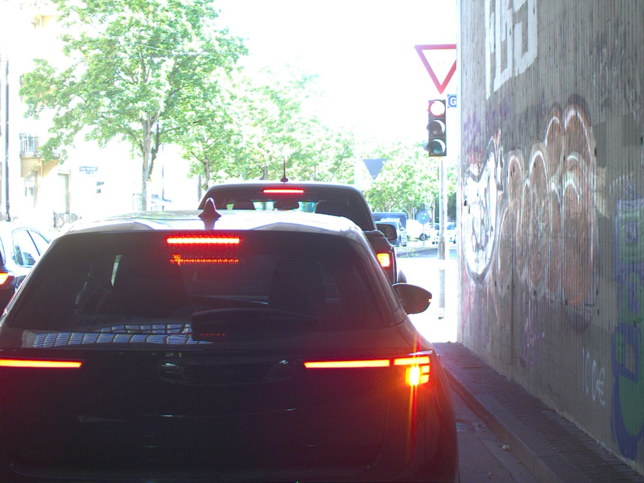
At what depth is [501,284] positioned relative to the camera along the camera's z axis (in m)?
13.3

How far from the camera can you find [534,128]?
1124 cm

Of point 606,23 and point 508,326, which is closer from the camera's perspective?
point 606,23

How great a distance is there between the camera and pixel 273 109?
220ft

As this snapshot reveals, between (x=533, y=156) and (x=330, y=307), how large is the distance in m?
6.98

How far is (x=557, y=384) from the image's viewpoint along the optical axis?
10361 millimetres

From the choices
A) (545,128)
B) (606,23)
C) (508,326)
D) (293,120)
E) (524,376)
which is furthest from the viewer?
(293,120)

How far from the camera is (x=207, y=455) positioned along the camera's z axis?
14.0 feet

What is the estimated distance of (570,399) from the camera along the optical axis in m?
9.84

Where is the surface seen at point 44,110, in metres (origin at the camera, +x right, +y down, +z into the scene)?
(-11.12, -5.20, 55.39)

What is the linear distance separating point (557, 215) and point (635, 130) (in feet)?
8.58

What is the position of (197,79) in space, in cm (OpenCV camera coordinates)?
(-518, -668, 5714)

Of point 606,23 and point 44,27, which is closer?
point 606,23

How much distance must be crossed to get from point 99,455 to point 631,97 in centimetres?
467

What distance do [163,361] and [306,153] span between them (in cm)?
7425

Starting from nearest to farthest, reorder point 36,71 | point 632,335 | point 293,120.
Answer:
point 632,335 → point 36,71 → point 293,120

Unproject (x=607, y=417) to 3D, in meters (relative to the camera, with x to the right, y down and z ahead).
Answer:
(1.79, 1.10, 8.62)

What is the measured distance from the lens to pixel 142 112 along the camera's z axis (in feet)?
192

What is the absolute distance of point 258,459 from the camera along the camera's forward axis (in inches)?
172

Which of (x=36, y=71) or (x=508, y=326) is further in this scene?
(x=36, y=71)

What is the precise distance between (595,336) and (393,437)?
15.7 ft

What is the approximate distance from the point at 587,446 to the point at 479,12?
7292 mm

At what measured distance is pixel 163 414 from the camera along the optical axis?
14.1 feet
